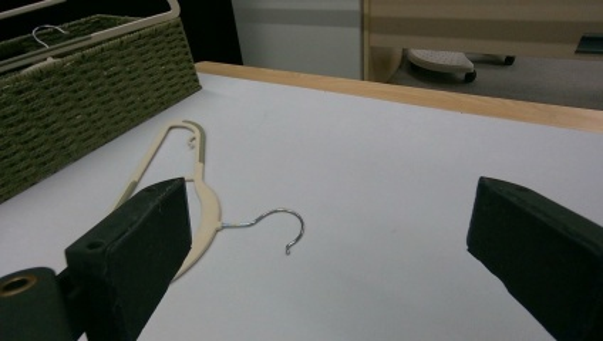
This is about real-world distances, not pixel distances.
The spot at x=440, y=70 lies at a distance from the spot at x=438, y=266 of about 68 in.
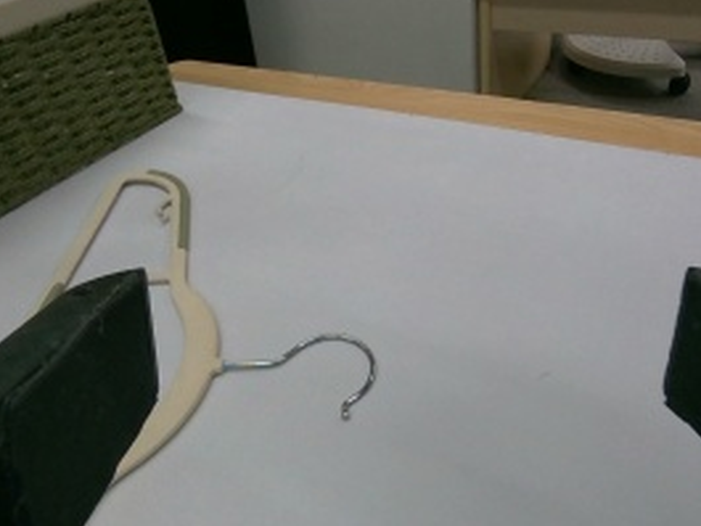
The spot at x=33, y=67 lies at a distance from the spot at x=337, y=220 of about 11 in.
